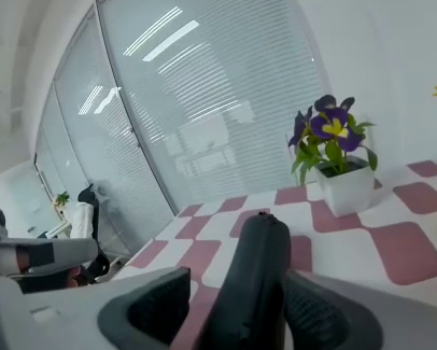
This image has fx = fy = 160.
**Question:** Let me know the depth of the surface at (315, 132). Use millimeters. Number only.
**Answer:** 173

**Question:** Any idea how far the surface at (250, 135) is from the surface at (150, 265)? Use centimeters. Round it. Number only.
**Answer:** 65

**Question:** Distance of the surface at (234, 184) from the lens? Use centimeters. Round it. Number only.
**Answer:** 87

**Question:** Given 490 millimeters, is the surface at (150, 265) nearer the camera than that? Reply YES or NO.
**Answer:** YES

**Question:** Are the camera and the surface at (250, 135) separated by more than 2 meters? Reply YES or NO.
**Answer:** NO

